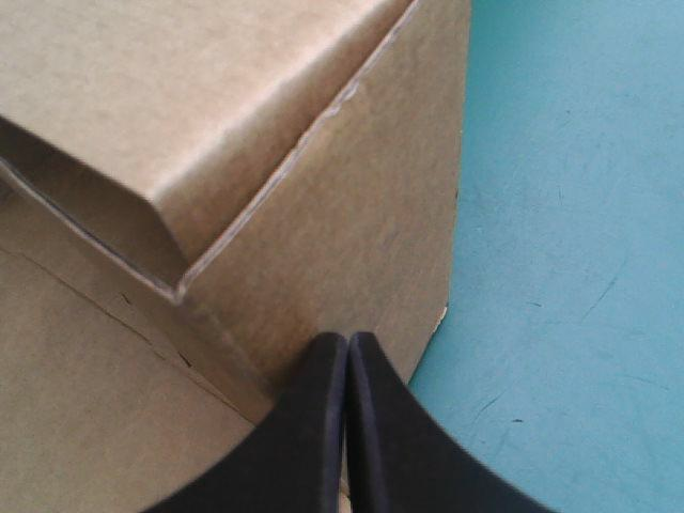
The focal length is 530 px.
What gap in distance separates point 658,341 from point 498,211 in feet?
0.313

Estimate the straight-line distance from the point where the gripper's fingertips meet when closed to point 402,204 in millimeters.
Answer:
44

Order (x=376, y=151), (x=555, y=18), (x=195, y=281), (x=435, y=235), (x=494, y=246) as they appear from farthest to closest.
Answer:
(x=555, y=18), (x=494, y=246), (x=435, y=235), (x=376, y=151), (x=195, y=281)

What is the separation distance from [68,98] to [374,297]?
0.090m

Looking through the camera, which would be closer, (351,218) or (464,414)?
(351,218)

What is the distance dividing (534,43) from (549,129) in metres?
0.068

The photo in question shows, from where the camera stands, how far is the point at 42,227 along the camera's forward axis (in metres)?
0.331

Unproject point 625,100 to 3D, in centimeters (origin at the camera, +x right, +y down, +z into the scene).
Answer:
(16.2, -7.4, 30.3)

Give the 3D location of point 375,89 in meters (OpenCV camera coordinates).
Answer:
(0.007, -0.027, 0.100)

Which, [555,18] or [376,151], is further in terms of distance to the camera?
[555,18]

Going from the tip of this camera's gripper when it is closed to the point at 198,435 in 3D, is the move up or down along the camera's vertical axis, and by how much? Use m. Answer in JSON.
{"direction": "down", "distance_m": 0.066}

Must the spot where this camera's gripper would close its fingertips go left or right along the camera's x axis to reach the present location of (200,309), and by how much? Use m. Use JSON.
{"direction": "left", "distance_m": 0.023}

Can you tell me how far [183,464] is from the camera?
9.91 inches

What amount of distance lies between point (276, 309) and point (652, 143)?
10.54 inches

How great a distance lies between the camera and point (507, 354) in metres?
0.250

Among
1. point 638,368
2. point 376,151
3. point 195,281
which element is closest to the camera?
point 195,281

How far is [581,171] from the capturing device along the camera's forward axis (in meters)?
0.288

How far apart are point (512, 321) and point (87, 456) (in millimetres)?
218

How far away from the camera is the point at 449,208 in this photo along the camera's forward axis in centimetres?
18.0

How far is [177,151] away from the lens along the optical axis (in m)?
0.076

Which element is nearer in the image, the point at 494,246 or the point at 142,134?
the point at 142,134

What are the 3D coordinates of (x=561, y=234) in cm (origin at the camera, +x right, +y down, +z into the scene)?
(11.4, 0.1, 27.3)

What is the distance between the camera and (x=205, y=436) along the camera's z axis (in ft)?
0.840

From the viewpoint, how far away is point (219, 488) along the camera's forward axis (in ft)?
0.207

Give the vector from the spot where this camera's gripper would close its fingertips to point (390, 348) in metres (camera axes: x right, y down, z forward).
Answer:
(0.017, 0.010, 0.067)

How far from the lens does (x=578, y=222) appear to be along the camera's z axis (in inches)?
10.81

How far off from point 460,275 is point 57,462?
0.221 meters
